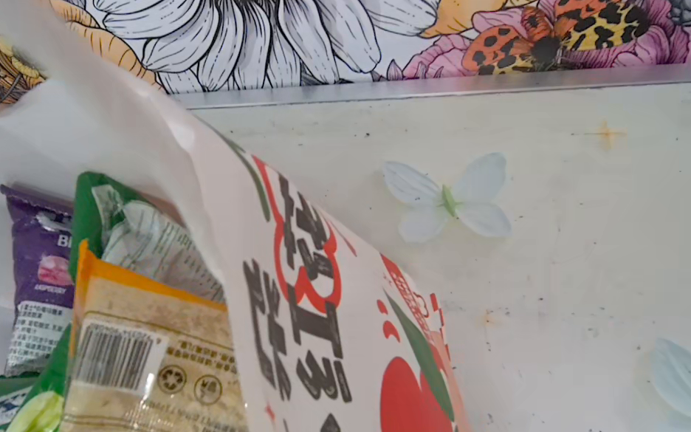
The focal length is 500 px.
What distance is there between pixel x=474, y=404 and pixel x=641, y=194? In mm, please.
216

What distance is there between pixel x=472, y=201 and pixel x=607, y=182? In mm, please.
107

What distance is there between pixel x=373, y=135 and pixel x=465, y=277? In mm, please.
159

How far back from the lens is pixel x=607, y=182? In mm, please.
442

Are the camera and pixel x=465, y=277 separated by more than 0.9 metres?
no

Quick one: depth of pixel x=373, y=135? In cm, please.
48.7

